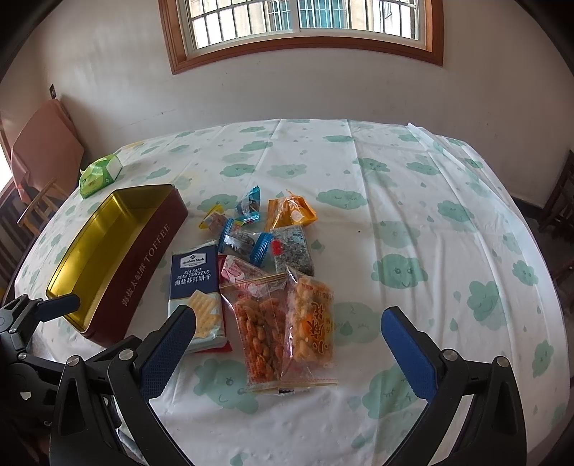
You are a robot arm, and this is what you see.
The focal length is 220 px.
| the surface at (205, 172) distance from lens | 387 mm |
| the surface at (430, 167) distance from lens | 344 mm |
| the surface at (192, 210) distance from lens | 313 mm |
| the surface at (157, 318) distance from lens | 202 mm |
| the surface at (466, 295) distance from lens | 182 mm |
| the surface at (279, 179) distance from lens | 341 mm |
